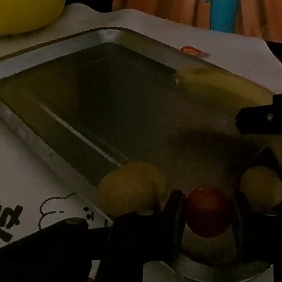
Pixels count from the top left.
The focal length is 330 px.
From where the picture was taken, the small round red fruit @ (208, 211) is about 14.0 cm away.
Of the point at (249, 148) and the point at (109, 213), the camera is farther from the point at (249, 148).
The point at (238, 18) and the small round red fruit @ (208, 211) are 71.3 cm apart.
